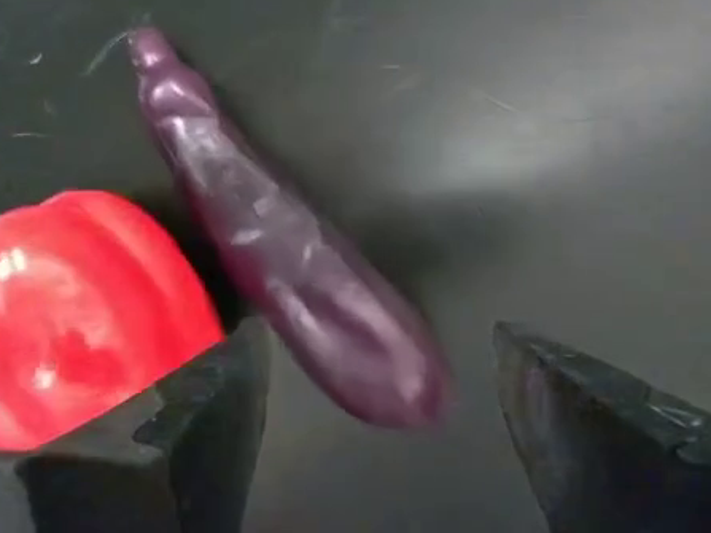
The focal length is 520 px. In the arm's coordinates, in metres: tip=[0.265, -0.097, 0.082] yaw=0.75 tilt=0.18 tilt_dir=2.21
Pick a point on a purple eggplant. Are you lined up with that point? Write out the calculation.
Purple eggplant: at (287, 255)
Spot straight below the gripper: (369, 292)
Gap right in the image ≈ -0.025 m
Gap up in the image ≈ 0.010 m
Image right, in the arm's axes = (cos(yaw), sin(yaw)) = (cos(0.75), sin(0.75)) = (0.732, 0.682)
Image up, in the arm's axes = (-sin(yaw), cos(yaw)) = (-0.682, 0.732)
Move = gap right × image right + gap up × image up = -0.025 × (0.732, 0.682) + 0.010 × (-0.682, 0.732) = (-0.025, -0.010) m
New position = tip + move = (0.265, -0.097) + (-0.025, -0.010) = (0.240, -0.107) m
Distance to move = √((-0.025)² + (-0.010)²) = 0.027 m
Lined up (within 0.02 m)? 0.027 ≥ 0.02, so no
